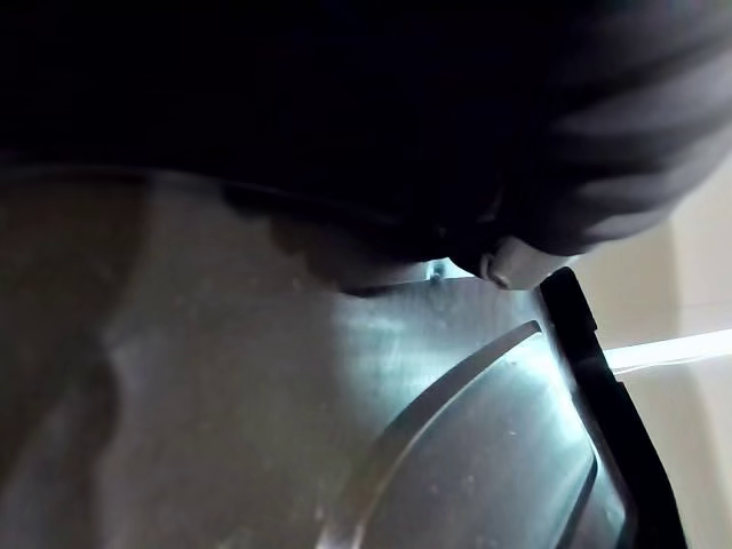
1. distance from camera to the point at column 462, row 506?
0.143 metres
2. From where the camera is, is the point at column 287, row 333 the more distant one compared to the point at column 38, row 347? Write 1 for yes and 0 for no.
1
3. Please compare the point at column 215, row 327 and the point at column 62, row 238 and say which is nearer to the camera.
The point at column 62, row 238
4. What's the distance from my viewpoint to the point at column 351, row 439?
0.126 metres
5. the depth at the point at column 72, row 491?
0.102 metres
